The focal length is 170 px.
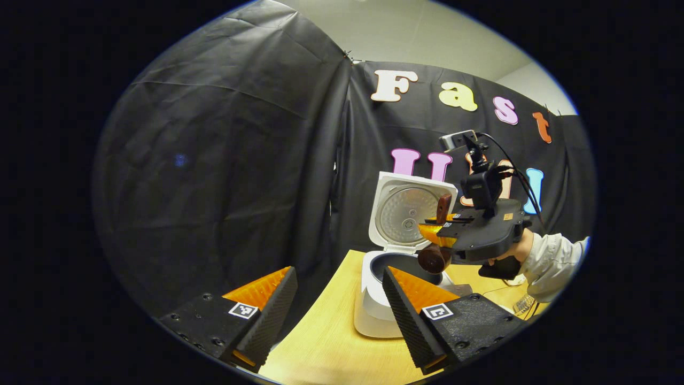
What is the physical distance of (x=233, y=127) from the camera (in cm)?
34.7

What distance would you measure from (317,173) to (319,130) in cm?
23.3

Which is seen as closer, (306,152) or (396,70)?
(306,152)

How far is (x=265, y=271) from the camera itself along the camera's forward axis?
51.7 centimetres

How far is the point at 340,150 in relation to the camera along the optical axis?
887 mm

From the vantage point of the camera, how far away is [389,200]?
1.480 feet

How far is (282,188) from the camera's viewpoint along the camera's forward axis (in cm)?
57.6

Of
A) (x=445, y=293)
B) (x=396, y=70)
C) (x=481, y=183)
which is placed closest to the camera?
(x=445, y=293)

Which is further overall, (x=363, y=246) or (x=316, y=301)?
(x=363, y=246)

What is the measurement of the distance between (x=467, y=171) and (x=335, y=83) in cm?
91.0

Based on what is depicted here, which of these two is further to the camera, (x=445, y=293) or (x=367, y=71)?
(x=367, y=71)

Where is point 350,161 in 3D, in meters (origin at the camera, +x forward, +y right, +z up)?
(0.869, 0.049, 0.193)

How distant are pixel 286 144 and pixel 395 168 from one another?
61.7 cm

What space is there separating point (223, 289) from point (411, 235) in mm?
614

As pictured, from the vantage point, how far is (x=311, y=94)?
2.013 feet

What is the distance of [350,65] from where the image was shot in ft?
2.879

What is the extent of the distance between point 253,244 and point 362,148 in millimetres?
742

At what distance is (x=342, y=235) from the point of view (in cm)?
89.8

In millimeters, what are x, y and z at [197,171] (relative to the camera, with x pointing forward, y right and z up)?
(289, -328, 61)

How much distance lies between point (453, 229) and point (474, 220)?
3.7cm

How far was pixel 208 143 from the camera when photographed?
29.6cm

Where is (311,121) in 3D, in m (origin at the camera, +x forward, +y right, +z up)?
(0.659, -0.123, 0.355)

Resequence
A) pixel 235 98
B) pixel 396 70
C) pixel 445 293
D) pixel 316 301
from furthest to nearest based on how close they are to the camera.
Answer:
pixel 396 70
pixel 316 301
pixel 235 98
pixel 445 293
